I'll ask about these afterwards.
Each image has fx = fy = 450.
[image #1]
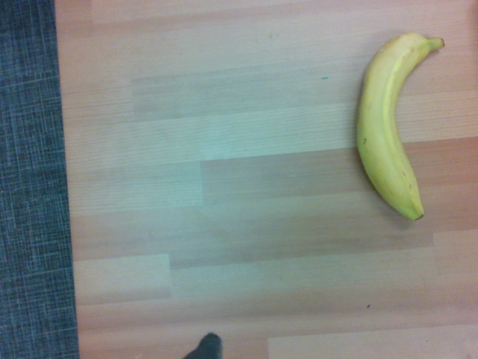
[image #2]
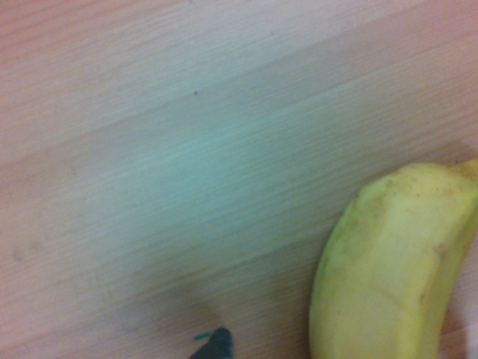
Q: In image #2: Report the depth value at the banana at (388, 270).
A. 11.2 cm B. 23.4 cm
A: A
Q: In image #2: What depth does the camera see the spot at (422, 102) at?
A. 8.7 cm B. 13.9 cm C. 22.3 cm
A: B
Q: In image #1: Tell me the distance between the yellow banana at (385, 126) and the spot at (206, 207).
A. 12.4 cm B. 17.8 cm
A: B
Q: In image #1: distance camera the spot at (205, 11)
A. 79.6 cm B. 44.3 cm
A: B
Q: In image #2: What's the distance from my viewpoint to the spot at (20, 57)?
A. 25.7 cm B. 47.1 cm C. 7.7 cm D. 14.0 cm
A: D
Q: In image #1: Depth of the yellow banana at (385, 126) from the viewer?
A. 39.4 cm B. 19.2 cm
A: A
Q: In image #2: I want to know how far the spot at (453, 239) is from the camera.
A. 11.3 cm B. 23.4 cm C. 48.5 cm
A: A
